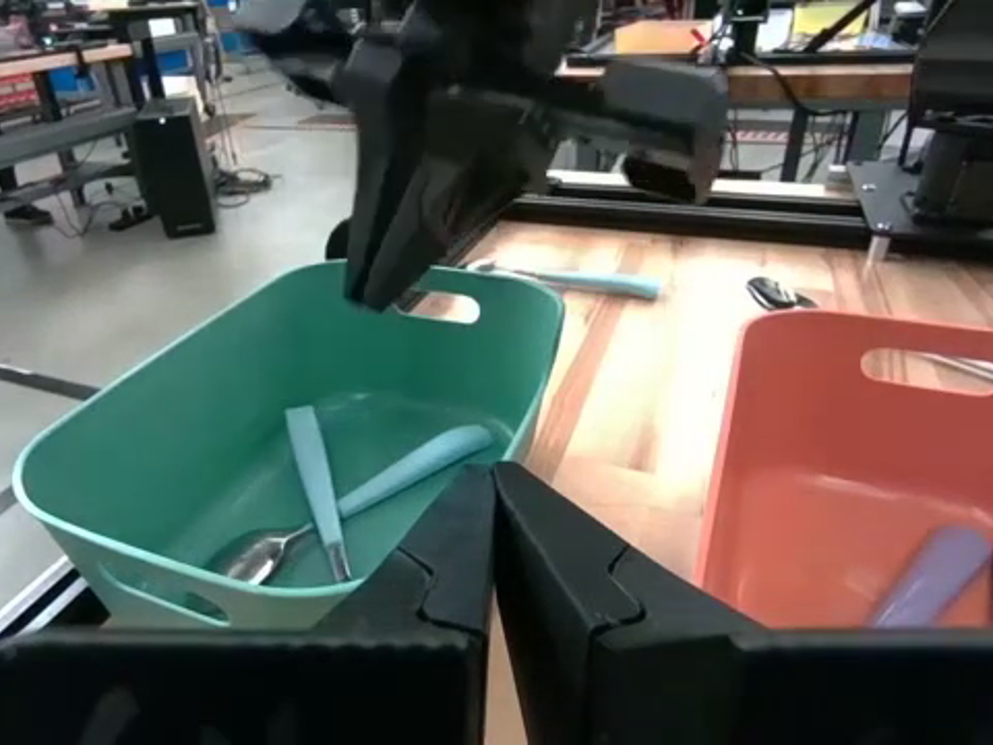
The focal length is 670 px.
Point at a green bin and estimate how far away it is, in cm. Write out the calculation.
Position in the image: (156, 474)
Edge pixels: (93, 587), (531, 282)
Apparent span = sqrt((531 - 93)^2 + (587 - 282)^2) = 534 px
Real span ≈ 21.7 cm
Distance = focal length * real span / apparent span = 670 * 21.7 / 534 = 27.2 cm
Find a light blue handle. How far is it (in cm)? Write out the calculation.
Position in the image: (464, 441)
Edge pixels: (338, 505), (487, 428)
Apparent span = sqrt((487 - 338)^2 + (505 - 428)^2) = 168 px
Real span ≈ 8.2 cm
Distance = focal length * real span / apparent span = 670 * 8.2 / 168 = 32.7 cm
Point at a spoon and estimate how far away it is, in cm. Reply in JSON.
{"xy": [249, 561], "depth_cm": 26.8}
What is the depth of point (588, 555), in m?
0.072
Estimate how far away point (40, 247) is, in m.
3.217
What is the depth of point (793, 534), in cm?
27.1
